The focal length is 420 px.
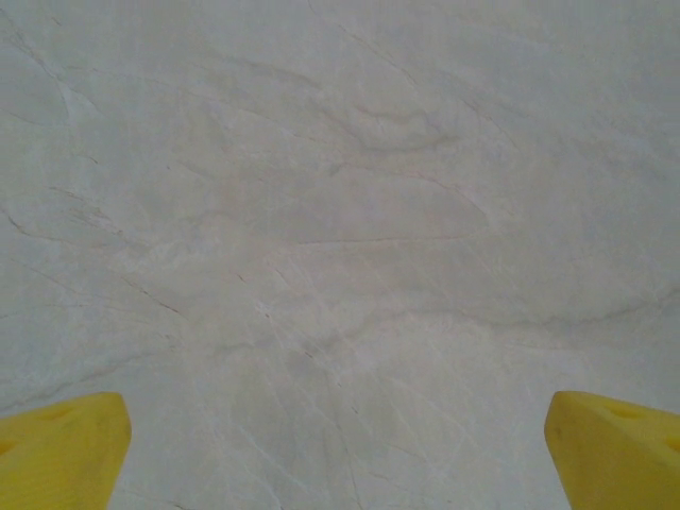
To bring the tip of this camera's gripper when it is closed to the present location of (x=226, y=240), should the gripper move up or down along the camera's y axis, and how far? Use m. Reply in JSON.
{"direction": "up", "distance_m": 0.045}

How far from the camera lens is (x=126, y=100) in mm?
269

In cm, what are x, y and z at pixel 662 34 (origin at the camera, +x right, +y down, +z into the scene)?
(24.2, -16.4, 30.6)

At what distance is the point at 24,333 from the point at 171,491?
0.120m

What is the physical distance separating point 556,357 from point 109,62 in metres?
0.339

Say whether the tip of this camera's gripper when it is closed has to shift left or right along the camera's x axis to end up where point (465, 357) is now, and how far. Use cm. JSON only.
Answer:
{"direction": "right", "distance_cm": 7.5}

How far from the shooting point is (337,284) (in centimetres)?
24.6

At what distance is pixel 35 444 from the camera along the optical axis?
6.7 centimetres

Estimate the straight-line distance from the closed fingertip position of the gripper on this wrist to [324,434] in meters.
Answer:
0.147

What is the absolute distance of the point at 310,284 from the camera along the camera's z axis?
0.806 feet

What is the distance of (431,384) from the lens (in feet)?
0.773

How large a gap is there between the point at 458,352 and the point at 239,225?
5.87 inches

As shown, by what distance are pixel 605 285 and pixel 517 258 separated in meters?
0.056

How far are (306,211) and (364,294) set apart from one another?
0.062 metres

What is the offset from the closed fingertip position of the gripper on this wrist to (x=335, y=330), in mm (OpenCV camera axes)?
(0, 8, 147)

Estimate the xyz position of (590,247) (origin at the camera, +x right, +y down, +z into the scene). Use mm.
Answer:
(162, -6, 261)

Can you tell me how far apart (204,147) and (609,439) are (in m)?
0.252

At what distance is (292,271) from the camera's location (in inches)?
9.72

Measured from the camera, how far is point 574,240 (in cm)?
26.2

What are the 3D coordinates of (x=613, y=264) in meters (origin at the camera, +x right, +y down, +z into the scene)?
(0.175, 0.005, 0.259)

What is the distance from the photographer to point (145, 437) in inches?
8.69

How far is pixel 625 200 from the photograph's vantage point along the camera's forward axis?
0.271m
